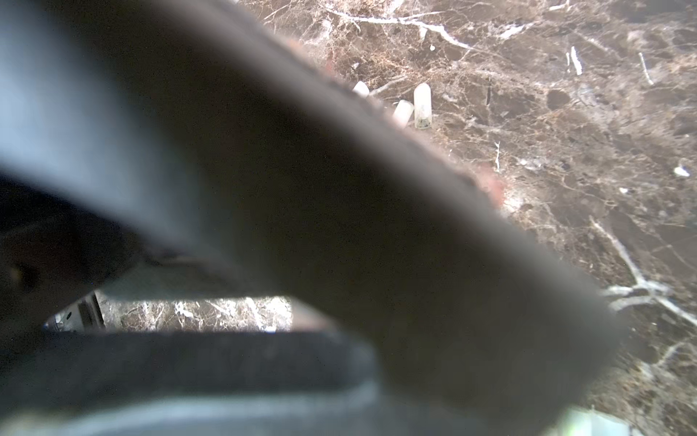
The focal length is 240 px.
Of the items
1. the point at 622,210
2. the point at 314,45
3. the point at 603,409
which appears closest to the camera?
the point at 603,409

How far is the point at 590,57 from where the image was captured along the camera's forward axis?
0.637 feet

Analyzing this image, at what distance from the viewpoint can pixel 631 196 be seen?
163 millimetres

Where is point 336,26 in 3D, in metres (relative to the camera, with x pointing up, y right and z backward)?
(0.222, -0.013, -0.306)

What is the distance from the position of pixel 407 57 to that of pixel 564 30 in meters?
0.132

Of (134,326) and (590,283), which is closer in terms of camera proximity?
(590,283)

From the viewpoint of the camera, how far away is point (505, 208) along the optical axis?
188 millimetres

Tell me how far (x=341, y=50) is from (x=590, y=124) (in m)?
0.250

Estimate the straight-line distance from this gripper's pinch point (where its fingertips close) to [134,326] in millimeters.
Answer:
338

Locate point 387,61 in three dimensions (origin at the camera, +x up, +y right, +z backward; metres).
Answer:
(0.157, 0.044, -0.264)

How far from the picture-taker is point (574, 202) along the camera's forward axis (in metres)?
0.173

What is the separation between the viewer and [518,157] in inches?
7.63

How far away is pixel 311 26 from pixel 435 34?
16.8cm

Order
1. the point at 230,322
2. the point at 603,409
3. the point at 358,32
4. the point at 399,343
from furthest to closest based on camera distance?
the point at 358,32 > the point at 230,322 > the point at 603,409 > the point at 399,343

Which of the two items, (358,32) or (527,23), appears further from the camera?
(358,32)

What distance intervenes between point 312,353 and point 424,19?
1.079ft

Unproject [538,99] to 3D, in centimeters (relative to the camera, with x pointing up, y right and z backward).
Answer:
(9.0, 15.7, -20.0)

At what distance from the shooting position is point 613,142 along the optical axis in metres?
0.175

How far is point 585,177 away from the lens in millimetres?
175

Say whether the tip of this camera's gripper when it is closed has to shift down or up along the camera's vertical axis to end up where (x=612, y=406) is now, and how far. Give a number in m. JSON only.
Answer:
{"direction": "down", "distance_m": 0.053}

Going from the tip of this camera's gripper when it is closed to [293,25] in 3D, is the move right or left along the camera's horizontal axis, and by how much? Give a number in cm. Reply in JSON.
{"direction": "left", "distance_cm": 7.6}

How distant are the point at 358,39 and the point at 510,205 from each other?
23.9 cm

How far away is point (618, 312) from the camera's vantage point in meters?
0.151

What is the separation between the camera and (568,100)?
19.2 cm

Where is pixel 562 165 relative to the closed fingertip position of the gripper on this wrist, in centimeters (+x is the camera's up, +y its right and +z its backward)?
(8.6, 16.0, -8.7)

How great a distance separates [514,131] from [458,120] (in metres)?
0.045

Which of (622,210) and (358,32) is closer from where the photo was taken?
(622,210)
